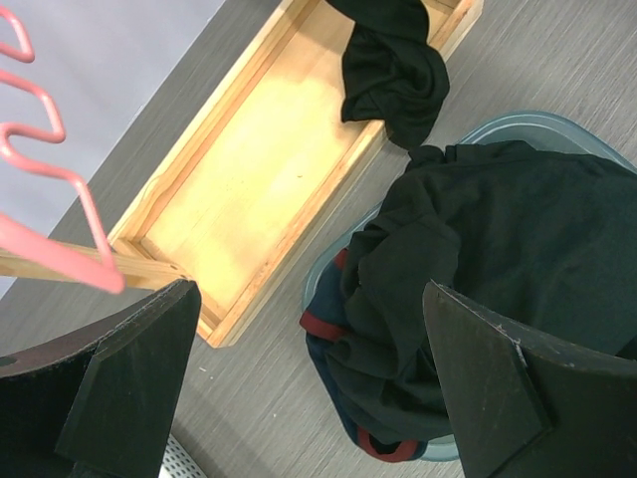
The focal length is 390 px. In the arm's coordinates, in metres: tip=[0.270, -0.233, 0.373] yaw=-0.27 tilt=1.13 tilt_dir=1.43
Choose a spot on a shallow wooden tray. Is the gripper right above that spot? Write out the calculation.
Shallow wooden tray: pixel (269, 159)
Going straight down, the gripper lands at: (373, 312)
Offset right in the image ≈ -0.163 m
Offset up in the image ≈ 0.227 m
Image right, in the arm's axes = (cos(yaw), sin(yaw)) = (cos(-0.27), sin(-0.27)) = (0.964, -0.267)
Image up, in the arm's axes = (-sin(yaw), cos(yaw)) = (0.267, 0.964)
Move = offset right × image right + offset up × image up = -0.163 × (0.964, -0.267) + 0.227 × (0.267, 0.964) = (-0.097, 0.262) m
Target = tip + move = (0.270, -0.233) + (-0.097, 0.262) = (0.173, 0.029) m
Distance to move = √((-0.097)² + 0.262²) = 0.279 m
Lined up (within 0.02 m)? 0.279 ≥ 0.02, so no
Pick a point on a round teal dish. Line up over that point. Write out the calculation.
Round teal dish: pixel (542, 124)
Going straight down, the gripper lands at: (373, 312)
Offset right in the image ≈ 0.172 m
Offset up in the image ≈ 0.192 m
Image right, in the arm's axes = (cos(yaw), sin(yaw)) = (cos(-0.27), sin(-0.27)) = (0.964, -0.267)
Image up, in the arm's axes = (-sin(yaw), cos(yaw)) = (0.267, 0.964)
Move = offset right × image right + offset up × image up = 0.172 × (0.964, -0.267) + 0.192 × (0.267, 0.964) = (0.217, 0.139) m
Target = tip + move = (0.270, -0.233) + (0.217, 0.139) = (0.487, -0.094) m
Distance to move = √(0.217² + 0.139²) = 0.258 m
Lined up already (within 0.02 m)? 0.258 ≥ 0.02, so no
